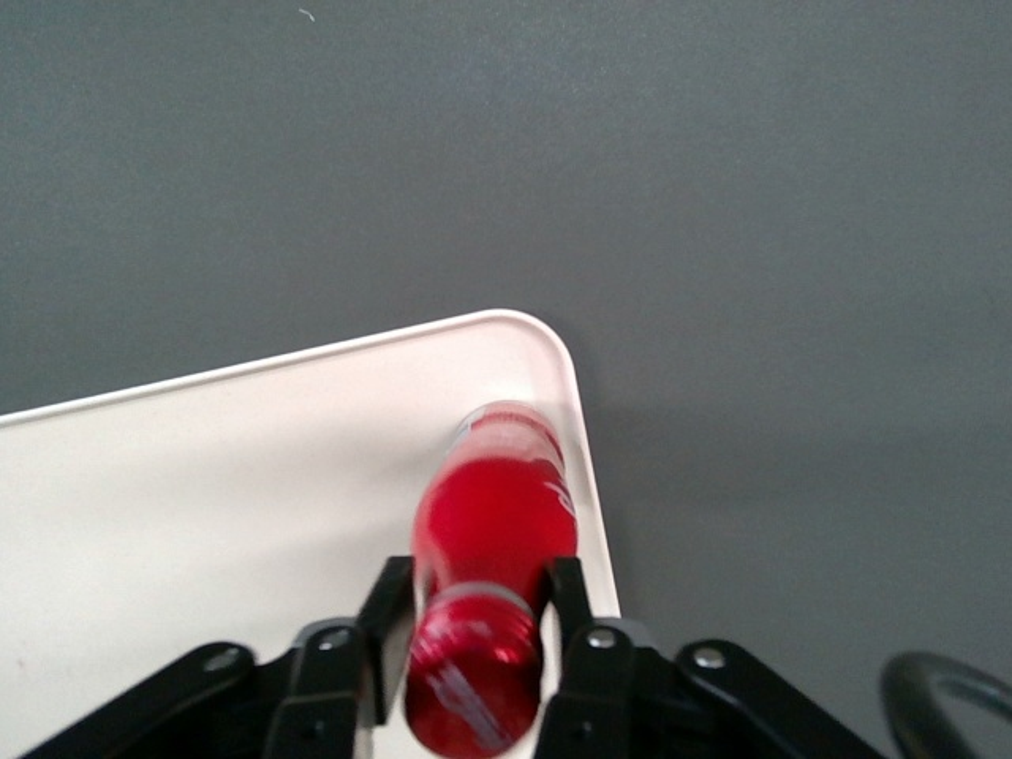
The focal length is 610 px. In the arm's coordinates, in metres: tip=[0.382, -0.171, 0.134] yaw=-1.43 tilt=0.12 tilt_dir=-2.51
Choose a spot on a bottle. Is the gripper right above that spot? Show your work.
Bottle: pixel (490, 538)
Spot straight below the gripper: (474, 589)
Gap right in the image ≈ 0.005 m
Gap up in the image ≈ 0.019 m
Image right, in the arm's axes = (cos(yaw), sin(yaw)) = (cos(-1.43), sin(-1.43)) = (0.140, -0.990)
Image up, in the arm's axes = (-sin(yaw), cos(yaw)) = (0.990, 0.140)
Move = gap right · image right + gap up · image up = 0.005 · (0.140, -0.990) + 0.019 · (0.990, 0.140) = (0.020, -0.002) m
Target = tip + move = (0.382, -0.171) + (0.020, -0.002) = (0.402, -0.173) m
Distance to move = √(0.020² + (-0.002)²) = 0.02010 m
Lined up (within 0.02 m)? 0.02010 ≥ 0.02, so no
